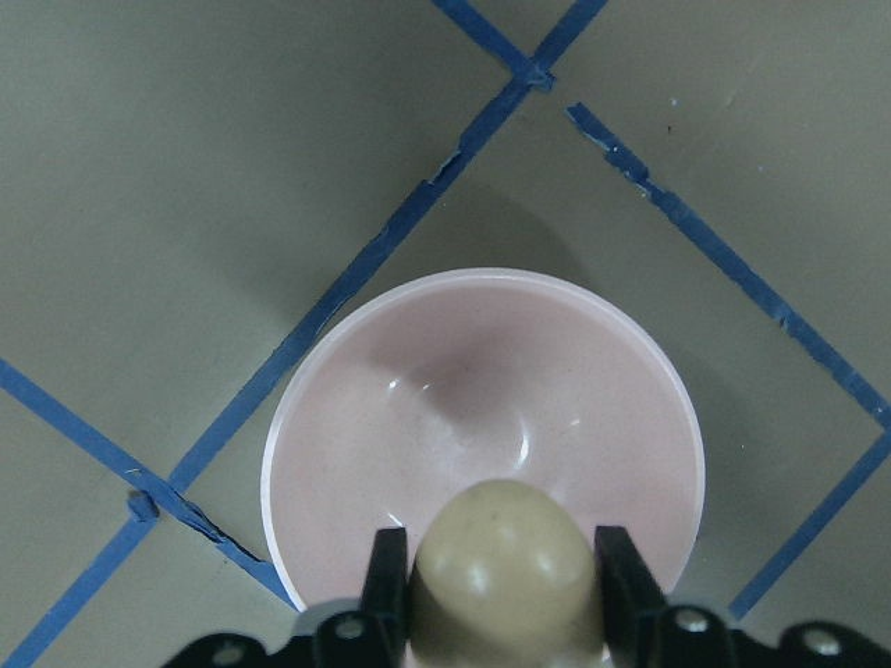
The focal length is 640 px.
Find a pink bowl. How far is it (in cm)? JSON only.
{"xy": [468, 376], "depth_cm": 27.1}
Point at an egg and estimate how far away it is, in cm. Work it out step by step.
Position in the image: (506, 592)
Opposite edges: (412, 574), (595, 574)
Span in pixels = 595 - 412 = 183 px
Real span ≈ 4.1 cm
Depth = focal length × real span / span in pixels = 640 × 4.1 / 183 = 14.3 cm
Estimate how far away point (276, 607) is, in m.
0.284
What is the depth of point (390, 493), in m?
0.270
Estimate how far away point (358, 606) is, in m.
0.121
